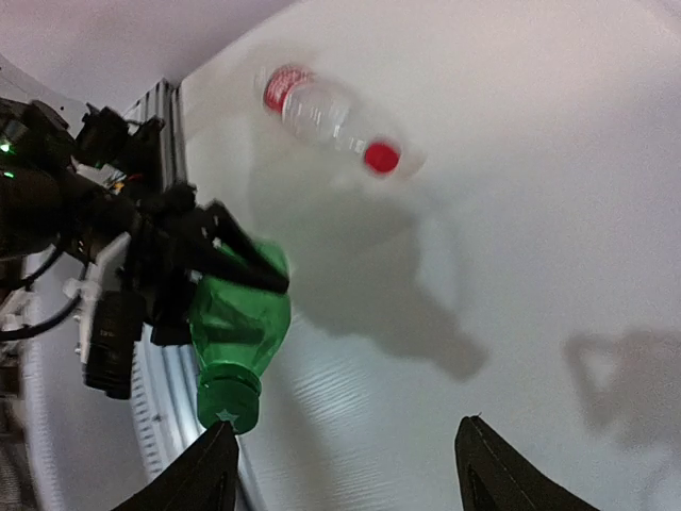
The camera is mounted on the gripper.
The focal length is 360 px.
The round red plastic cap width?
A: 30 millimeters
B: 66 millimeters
A
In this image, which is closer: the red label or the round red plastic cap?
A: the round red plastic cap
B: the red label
A
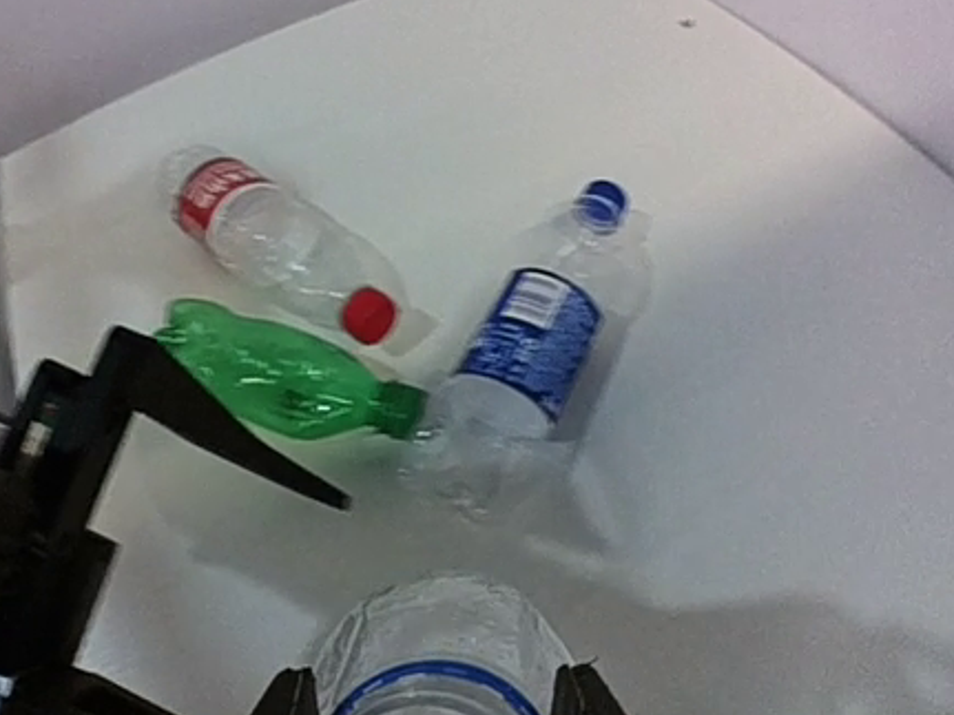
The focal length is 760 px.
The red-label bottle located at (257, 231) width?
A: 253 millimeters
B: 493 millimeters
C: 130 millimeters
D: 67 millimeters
D
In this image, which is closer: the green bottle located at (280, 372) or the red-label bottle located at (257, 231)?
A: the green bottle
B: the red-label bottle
A
